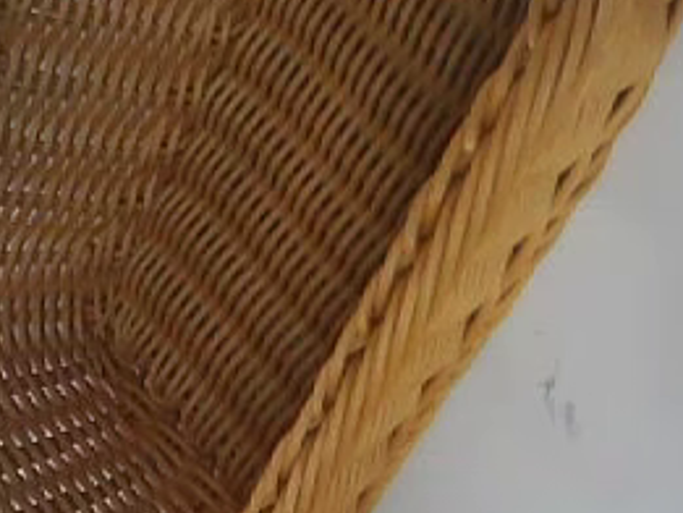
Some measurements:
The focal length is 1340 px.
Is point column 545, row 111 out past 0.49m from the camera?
no
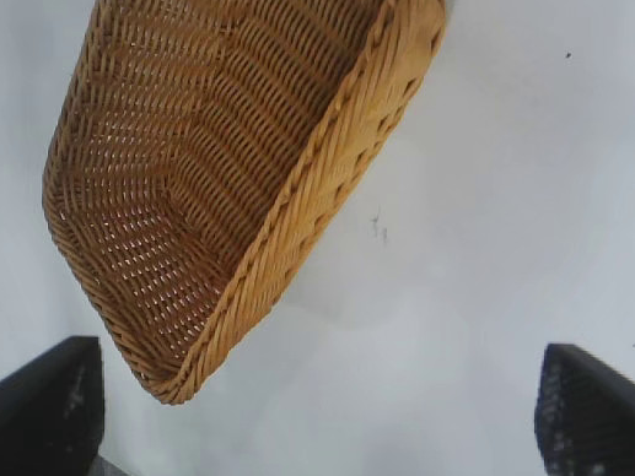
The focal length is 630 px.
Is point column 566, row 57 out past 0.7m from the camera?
no
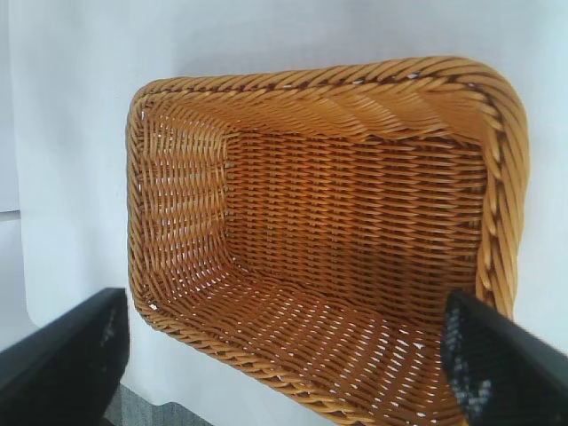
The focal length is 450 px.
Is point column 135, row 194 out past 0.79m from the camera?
no
